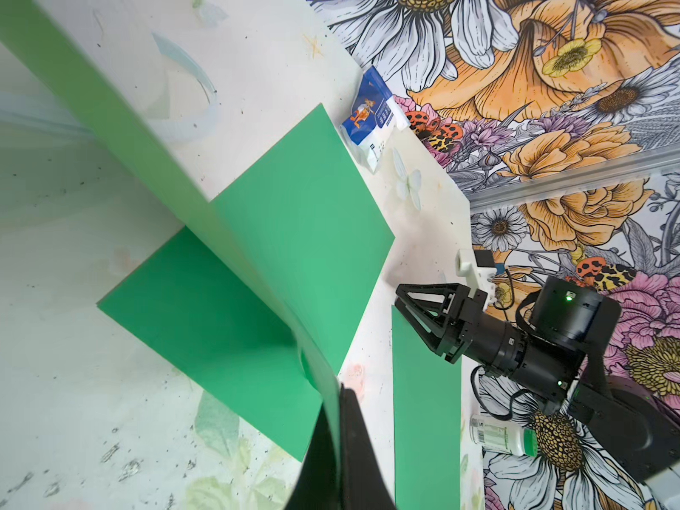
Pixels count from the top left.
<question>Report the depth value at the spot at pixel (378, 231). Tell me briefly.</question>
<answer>The depth is 40.8 centimeters.</answer>
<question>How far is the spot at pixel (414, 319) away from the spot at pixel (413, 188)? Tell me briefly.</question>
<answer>Looks like 22.6 centimeters.</answer>
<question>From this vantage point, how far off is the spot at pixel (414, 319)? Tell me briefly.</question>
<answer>41.3 centimeters or so.</answer>
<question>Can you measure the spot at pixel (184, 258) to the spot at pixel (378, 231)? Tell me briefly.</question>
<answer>They're about 26.2 centimeters apart.</answer>
